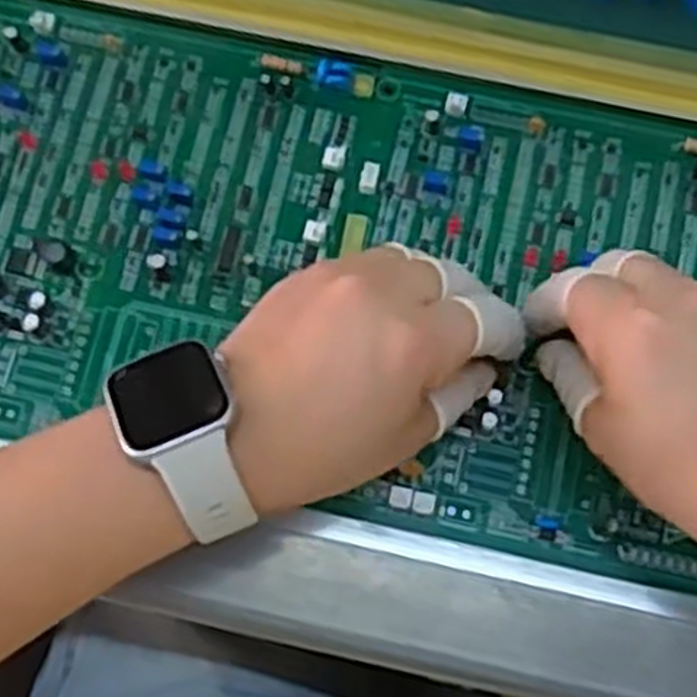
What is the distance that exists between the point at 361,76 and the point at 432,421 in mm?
166

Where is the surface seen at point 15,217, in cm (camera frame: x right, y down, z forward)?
(-13.6, -5.3, 43.4)

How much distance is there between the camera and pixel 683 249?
0.424 meters

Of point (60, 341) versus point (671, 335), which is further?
point (60, 341)

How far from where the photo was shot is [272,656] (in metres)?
0.539

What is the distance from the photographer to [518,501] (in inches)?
15.64

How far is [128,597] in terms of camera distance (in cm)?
37.4

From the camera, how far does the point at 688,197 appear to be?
428mm

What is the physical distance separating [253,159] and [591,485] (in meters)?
0.191

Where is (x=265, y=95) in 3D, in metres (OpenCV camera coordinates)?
(-0.035, -0.107, 0.445)

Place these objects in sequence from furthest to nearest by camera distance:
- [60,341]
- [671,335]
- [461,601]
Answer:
[60,341] > [461,601] > [671,335]

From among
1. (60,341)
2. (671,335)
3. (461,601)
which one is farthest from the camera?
(60,341)

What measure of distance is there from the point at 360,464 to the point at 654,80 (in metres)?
0.213

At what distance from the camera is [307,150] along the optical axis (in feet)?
1.441

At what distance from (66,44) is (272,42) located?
0.089 m

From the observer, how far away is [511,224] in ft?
1.404

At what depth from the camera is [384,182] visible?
0.434 meters

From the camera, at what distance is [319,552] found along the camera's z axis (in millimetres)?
385

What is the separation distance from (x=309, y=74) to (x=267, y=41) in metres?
0.024

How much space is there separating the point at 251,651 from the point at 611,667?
0.742ft

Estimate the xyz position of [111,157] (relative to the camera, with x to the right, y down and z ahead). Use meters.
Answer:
(-0.099, -0.079, 0.441)

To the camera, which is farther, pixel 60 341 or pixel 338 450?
pixel 60 341

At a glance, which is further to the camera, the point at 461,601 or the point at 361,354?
the point at 461,601
